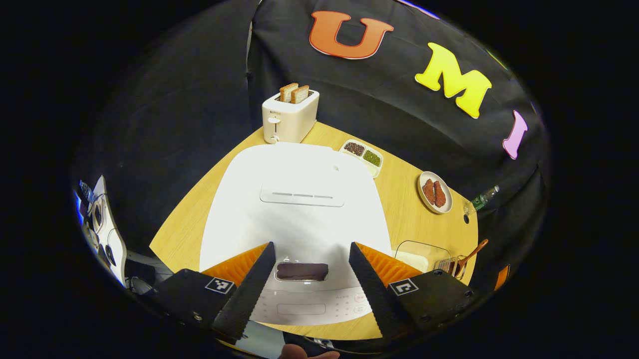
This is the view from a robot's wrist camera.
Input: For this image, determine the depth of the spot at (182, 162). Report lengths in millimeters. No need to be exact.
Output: 508
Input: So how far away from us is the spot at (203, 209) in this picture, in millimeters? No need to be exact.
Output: 292
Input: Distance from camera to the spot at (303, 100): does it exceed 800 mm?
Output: no
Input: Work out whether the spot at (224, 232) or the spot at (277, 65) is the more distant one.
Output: spot at (277, 65)
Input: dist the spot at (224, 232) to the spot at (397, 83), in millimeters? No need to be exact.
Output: 670
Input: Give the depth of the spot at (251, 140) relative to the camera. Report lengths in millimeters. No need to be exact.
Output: 453
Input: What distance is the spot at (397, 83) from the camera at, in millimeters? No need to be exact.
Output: 418
